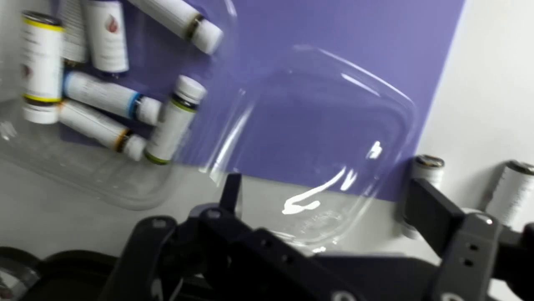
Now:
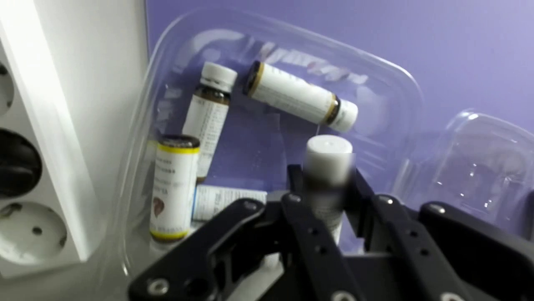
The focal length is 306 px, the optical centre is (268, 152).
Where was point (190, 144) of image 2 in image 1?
[50, 21]
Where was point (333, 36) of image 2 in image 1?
out of view
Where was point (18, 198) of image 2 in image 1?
out of view
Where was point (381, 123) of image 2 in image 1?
[255, 51]
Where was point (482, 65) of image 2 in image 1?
[364, 12]
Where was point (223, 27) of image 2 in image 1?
out of view
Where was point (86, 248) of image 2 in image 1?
out of view
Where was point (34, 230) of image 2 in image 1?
out of view
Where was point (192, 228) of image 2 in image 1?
[69, 103]
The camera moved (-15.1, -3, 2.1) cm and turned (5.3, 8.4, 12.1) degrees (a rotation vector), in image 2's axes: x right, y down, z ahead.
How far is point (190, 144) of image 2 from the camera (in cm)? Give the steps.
Match in image 1: (50, 21)
Lens distortion: small
Corrected for the turn = (50, 21) rotated by (-5.3, -8.4, -12.1) degrees = (-41, 96)
Shift in x = -41 - 190 = -231 px
Pixels from centre = -41 - 268 = -309 px
Depth = (focal length · move right - pixels from centre · move ahead) / shift = (306 · (-15.1) - (-309) · 2.1) / (-231) = (-4620.6 - (-648.9)) / (-231) = -3971.7 / (-231) = 17.2 cm
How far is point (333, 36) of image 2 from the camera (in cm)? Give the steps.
Match in image 1: out of view, so can't triangulate
Estimated depth ≈ 21.6 cm
